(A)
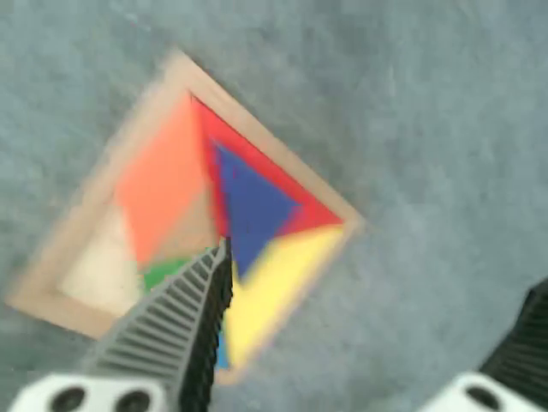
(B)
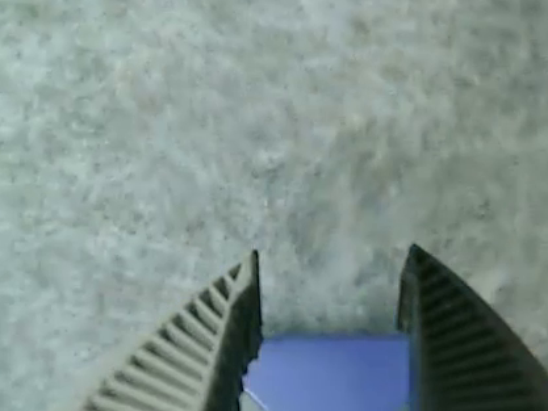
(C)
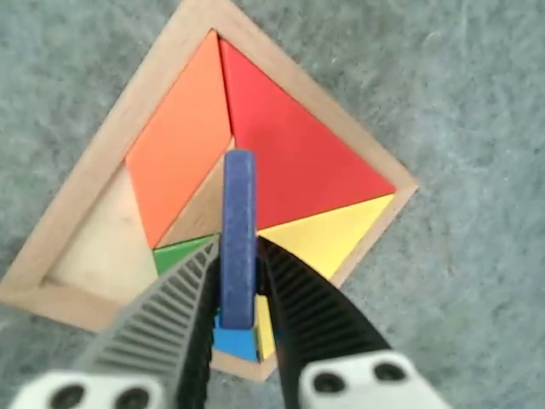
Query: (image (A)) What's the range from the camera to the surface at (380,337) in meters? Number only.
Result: 0.255
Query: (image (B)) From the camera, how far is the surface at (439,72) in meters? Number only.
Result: 0.151
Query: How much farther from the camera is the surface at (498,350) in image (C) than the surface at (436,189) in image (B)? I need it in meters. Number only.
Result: 0.116
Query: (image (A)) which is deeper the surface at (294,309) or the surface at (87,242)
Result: surface at (294,309)
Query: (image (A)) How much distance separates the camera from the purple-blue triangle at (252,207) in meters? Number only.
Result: 0.187
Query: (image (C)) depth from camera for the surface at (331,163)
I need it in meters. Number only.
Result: 0.154
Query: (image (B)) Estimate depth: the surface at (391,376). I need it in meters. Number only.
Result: 0.144
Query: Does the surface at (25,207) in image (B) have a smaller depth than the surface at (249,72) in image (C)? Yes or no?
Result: No
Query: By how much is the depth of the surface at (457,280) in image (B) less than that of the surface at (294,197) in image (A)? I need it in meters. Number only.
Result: 0.079
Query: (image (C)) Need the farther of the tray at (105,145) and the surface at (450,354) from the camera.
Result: surface at (450,354)
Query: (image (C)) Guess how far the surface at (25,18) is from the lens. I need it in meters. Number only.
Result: 0.110
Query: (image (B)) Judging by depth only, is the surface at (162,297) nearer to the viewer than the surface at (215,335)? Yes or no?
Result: No
